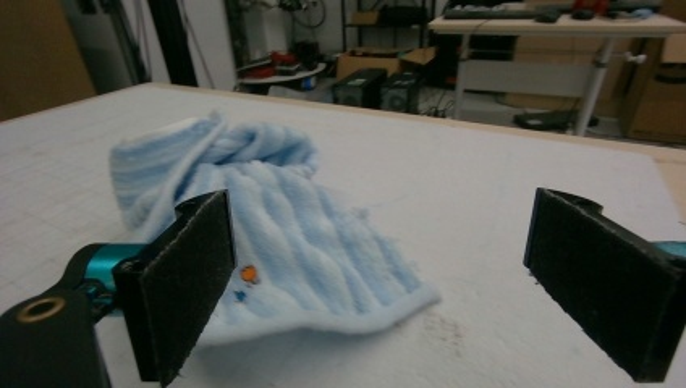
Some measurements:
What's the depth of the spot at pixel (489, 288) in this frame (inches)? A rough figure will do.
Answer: Its depth is about 8 inches.
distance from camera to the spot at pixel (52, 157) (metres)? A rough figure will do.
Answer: Close to 0.40 metres.
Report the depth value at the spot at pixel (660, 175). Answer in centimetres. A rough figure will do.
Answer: About 31 centimetres from the camera.
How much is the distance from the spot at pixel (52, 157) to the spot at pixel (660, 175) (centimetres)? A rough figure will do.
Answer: Around 62 centimetres, point to point.
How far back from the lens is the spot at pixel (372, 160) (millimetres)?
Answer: Approximately 357 millimetres.
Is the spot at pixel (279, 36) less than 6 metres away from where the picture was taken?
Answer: yes
